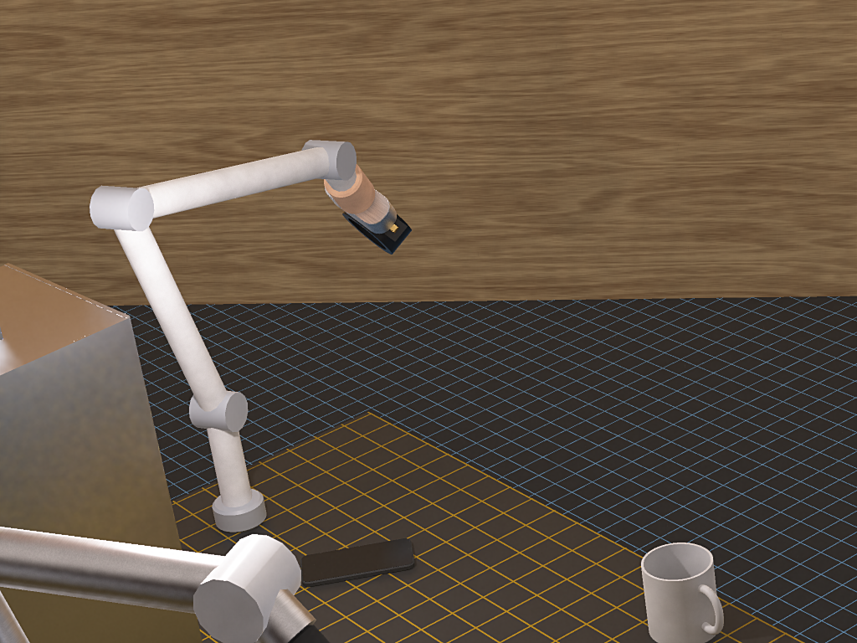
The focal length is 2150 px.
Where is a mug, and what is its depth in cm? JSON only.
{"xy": [681, 594], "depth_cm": 259.3}
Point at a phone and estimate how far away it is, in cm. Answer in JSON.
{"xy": [356, 563], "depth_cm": 290.2}
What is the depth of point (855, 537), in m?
4.065
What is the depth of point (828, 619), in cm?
383.0
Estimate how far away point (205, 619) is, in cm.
218.6
